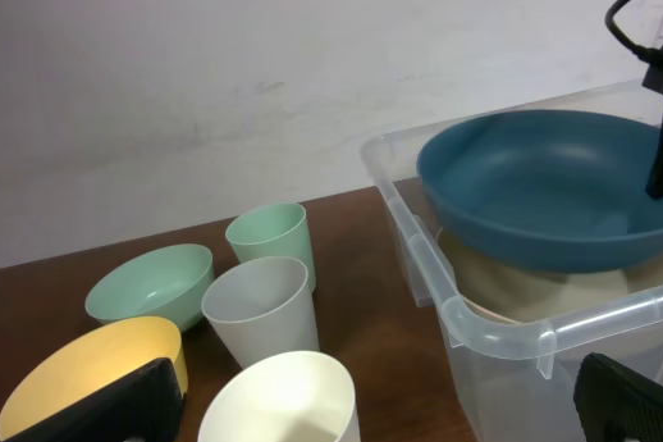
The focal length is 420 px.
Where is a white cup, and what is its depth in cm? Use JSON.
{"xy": [257, 300], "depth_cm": 33.2}
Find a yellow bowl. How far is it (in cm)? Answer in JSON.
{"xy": [138, 340], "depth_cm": 34.1}
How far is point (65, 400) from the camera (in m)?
0.31
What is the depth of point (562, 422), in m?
0.20
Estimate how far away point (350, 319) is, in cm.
38.1
